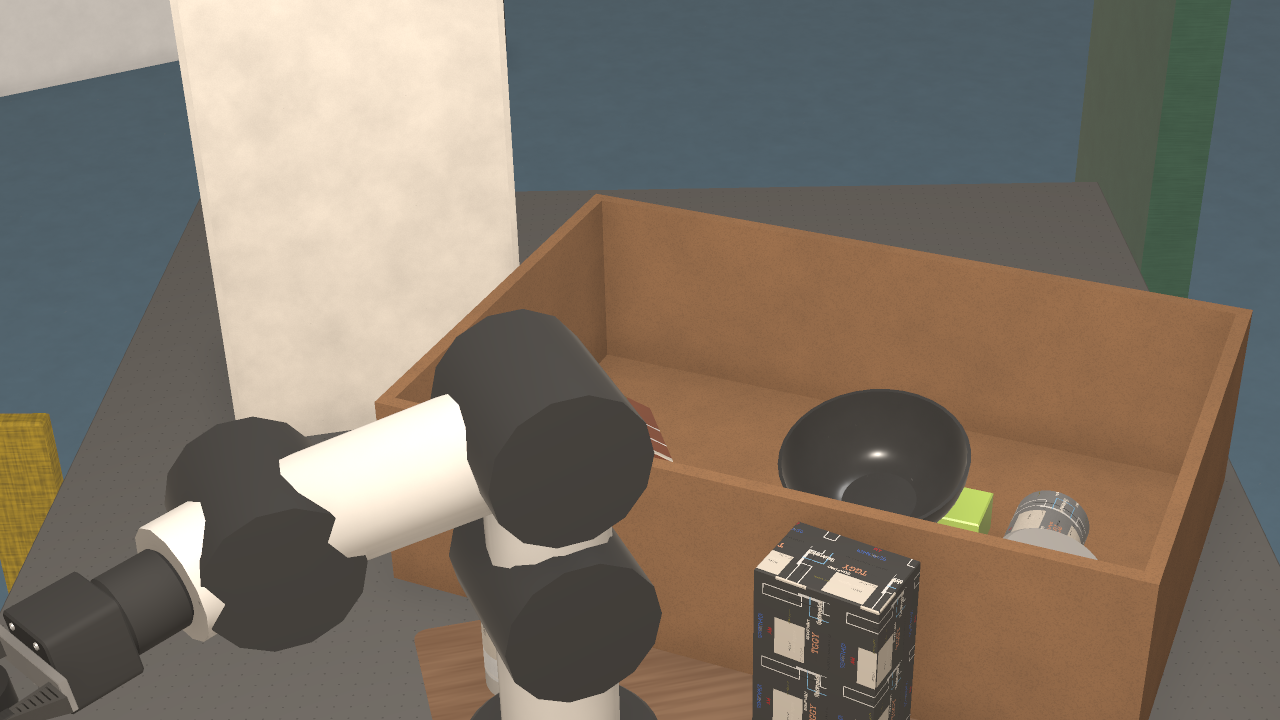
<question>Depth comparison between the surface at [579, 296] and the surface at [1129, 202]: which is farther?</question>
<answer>Checking the surface at [579, 296] against the surface at [1129, 202], the farther from the camera turns out to be the surface at [1129, 202].</answer>
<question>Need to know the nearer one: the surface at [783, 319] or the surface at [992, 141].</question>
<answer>Between the surface at [783, 319] and the surface at [992, 141], the one closer to the camera is the surface at [783, 319].</answer>
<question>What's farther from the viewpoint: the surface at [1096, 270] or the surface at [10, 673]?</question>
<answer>Of the surface at [1096, 270] and the surface at [10, 673], the more distant from the viewpoint is the surface at [1096, 270].</answer>
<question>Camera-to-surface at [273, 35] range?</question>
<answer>In camera coordinates, the surface at [273, 35] has a depth of 1.52 m.</answer>
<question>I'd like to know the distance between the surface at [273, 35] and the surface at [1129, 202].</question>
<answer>The Euclidean distance from the surface at [273, 35] to the surface at [1129, 202] measures 1.41 m.</answer>
